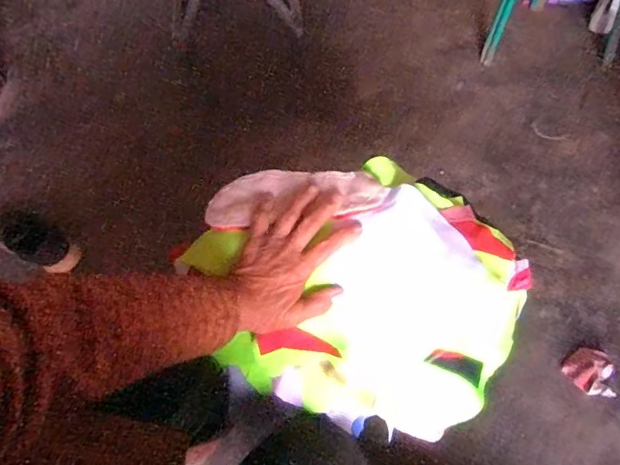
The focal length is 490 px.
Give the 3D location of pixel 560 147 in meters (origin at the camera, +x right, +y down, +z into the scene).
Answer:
(0.621, -0.211, 1.215)

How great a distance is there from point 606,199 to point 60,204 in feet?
4.56

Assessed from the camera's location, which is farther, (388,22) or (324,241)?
(388,22)

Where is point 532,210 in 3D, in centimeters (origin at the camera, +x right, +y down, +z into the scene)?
(51.0, -5.0, 112.6)

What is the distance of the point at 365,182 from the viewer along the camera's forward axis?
20.43 inches

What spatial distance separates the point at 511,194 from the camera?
3.804 feet

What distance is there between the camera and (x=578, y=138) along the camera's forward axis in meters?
1.22

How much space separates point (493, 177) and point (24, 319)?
1080 millimetres

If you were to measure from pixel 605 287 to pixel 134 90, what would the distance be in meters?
1.36

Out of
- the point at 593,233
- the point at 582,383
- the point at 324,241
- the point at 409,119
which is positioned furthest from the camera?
the point at 409,119

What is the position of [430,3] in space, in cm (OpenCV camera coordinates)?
(40.6, -77.0, 165.4)

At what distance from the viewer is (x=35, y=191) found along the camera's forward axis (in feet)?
4.34

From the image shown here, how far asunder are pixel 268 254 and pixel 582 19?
1462 mm

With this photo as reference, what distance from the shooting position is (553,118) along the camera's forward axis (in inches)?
50.06

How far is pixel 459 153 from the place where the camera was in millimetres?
1250

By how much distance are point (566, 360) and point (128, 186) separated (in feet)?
4.08

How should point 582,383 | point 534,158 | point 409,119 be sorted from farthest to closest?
point 409,119 > point 534,158 > point 582,383

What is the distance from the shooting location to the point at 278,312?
472 mm

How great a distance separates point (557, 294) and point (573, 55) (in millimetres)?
775

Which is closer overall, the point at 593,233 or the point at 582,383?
the point at 582,383

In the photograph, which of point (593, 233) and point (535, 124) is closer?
point (593, 233)

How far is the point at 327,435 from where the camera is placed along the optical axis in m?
0.51

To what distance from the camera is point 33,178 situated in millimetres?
1330
